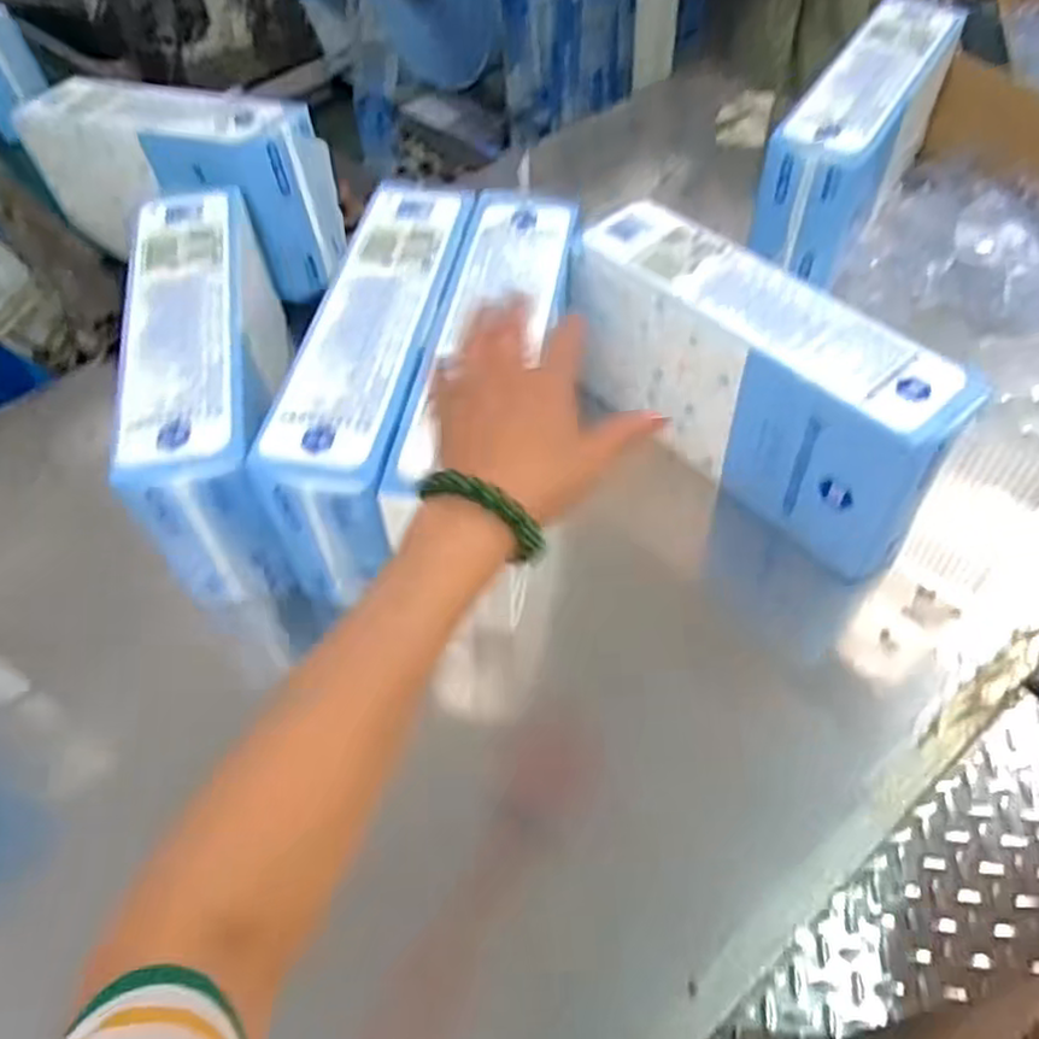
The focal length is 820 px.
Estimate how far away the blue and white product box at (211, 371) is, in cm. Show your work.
Edge pixels: (203, 191), (203, 602)
Physical size ≈ 33.6 cm
Size in pixels = 602 - 191 = 411 px
Distance from the camera = focal length · physical size / size in pixels = 820 · 33.6 / 411 = 67.0 cm
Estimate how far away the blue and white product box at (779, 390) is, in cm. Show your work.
Edge pixels: (571, 275), (929, 486)
Physical size ≈ 33.3 cm
Size in pixels = √((929 - 571)² + (486 - 275)²) = 416 px
Distance from the camera = focal length · physical size / size in pixels = 820 · 33.3 / 416 = 65.6 cm
